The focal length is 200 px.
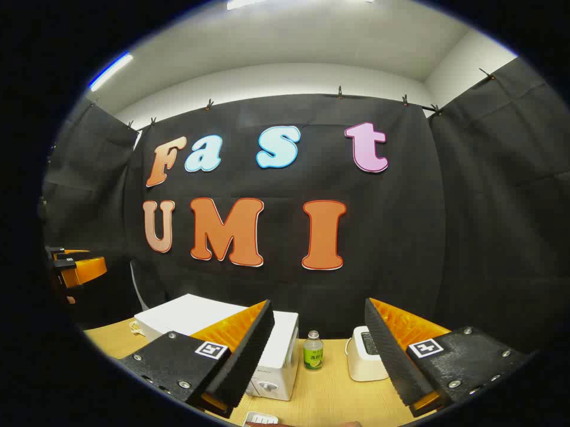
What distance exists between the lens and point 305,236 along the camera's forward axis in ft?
2.355

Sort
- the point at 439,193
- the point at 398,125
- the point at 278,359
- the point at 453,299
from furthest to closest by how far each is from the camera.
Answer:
1. the point at 398,125
2. the point at 439,193
3. the point at 453,299
4. the point at 278,359

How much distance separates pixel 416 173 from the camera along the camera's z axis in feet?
2.210

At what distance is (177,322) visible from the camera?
373mm

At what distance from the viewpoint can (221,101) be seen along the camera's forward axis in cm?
101.3

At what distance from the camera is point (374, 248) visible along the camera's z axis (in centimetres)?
66.5

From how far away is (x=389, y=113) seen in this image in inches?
29.00

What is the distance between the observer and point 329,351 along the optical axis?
20.70 inches

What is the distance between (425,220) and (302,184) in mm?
554

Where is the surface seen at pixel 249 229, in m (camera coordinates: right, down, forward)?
(-0.144, 0.071, 0.759)

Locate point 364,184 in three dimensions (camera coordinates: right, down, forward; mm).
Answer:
(317, -134, 706)

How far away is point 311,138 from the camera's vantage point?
77.1cm

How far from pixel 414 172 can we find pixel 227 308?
954 mm

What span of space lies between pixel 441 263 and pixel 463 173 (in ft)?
1.564

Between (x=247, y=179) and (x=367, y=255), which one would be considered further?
(x=247, y=179)

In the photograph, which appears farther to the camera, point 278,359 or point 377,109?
point 377,109

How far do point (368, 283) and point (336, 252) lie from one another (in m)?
0.198

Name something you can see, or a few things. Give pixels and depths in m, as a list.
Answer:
- bottle [312, 350]: 0.404 m
